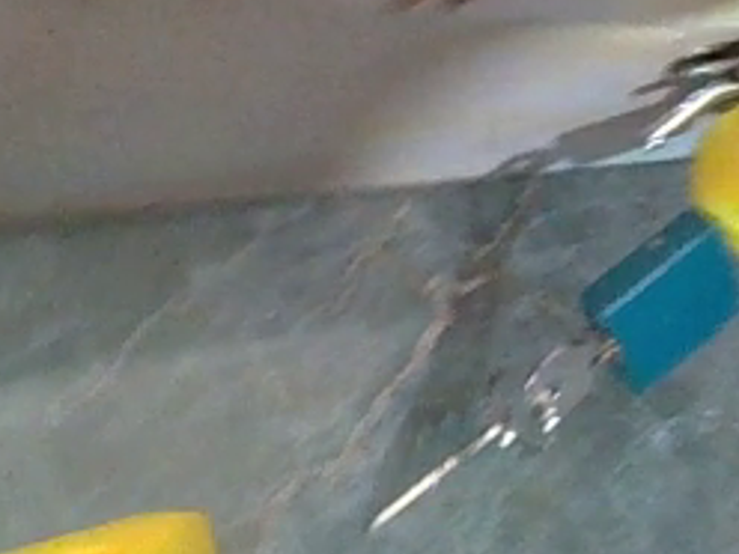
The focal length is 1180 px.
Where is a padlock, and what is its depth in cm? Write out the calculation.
Pixel: (657, 296)
Edges: (613, 341), (728, 251)
Size in the image = sqrt((728 - 613)**2 + (341 - 251)**2) = 146 px
Physical size ~ 2.5 cm
Distance from the camera = focal length * physical size / size in the image = 1180 * 2.5 / 146 = 20.2 cm
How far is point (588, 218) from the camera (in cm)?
24.6
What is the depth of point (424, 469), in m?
0.201
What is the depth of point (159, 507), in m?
0.176
